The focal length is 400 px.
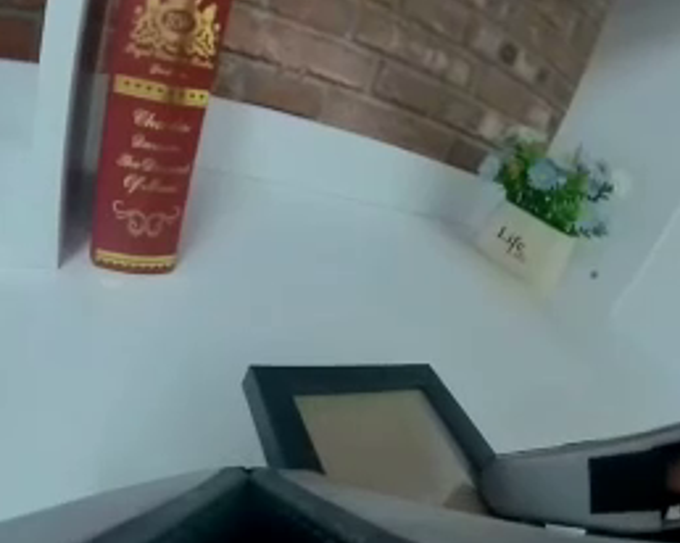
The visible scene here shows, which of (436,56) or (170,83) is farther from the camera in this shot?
(436,56)

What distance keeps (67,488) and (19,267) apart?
5.19 inches

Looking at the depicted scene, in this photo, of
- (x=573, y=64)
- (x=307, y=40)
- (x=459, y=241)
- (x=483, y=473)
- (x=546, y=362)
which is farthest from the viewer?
(x=573, y=64)

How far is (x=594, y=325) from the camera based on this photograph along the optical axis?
49.1cm

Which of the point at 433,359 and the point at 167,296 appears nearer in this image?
the point at 167,296

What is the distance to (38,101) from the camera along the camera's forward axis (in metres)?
0.136

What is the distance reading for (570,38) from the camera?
2.131 feet

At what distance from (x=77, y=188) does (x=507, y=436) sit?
0.348 m

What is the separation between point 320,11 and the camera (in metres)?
0.452

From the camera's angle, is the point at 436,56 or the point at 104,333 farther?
the point at 436,56

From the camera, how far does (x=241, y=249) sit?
0.935ft

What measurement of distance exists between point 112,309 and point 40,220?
0.061 metres

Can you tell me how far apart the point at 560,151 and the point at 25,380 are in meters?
0.569

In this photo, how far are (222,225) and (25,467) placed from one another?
23.5cm

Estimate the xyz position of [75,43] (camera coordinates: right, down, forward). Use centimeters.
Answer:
(-10.8, -10.2, 13.2)

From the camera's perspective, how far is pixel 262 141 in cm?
43.2

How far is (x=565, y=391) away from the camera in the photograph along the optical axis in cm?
30.7

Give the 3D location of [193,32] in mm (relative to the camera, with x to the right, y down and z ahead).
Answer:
(-61, -111, 157)

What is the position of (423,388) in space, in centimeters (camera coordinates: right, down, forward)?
(4.6, 6.3, 21.4)

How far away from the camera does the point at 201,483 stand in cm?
9.1

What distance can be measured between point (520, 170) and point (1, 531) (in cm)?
55.8

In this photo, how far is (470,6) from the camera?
1.758ft

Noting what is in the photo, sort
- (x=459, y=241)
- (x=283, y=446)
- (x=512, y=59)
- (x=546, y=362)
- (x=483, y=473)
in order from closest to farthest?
(x=283, y=446)
(x=483, y=473)
(x=546, y=362)
(x=459, y=241)
(x=512, y=59)
